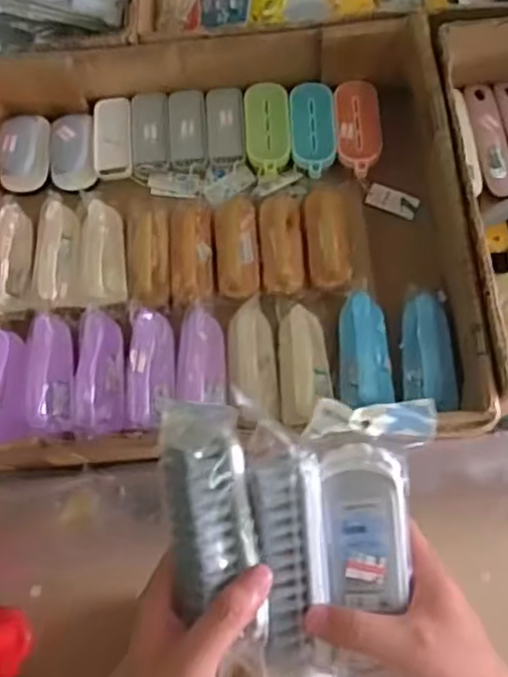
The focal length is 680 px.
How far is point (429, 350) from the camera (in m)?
0.75
